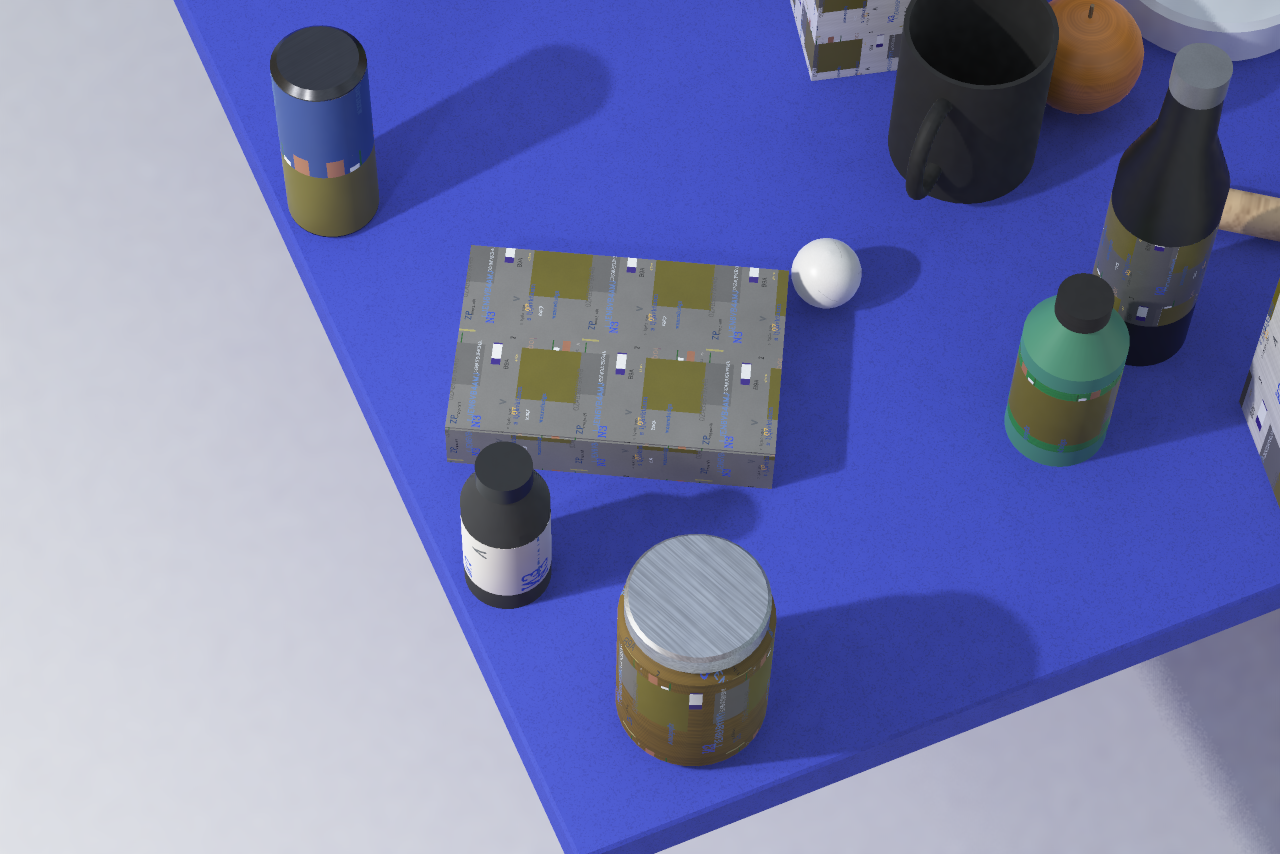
- Say the depth of the ball located at 826,273. (Unit: cm) Digits only.
= 174
- Is it the case that the surface at 1242,79 lies farther from the camera than the jar located at 694,650?
= Yes
- From where the camera stands, is the surface at 1073,25 or the surface at 390,493 closer?
= surface at 1073,25
